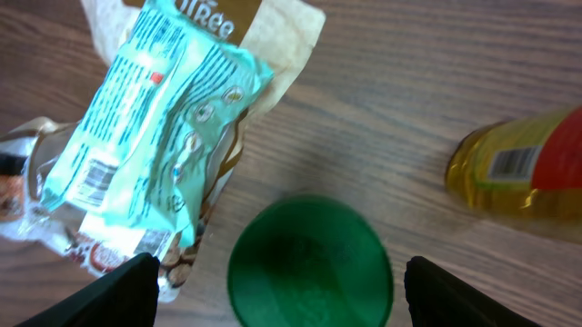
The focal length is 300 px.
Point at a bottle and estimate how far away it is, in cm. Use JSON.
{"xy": [514, 169], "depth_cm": 12.8}
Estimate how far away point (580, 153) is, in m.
0.099
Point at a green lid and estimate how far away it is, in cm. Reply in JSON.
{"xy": [310, 272], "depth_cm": 11.2}
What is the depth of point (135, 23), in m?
0.142
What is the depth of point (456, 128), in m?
0.192
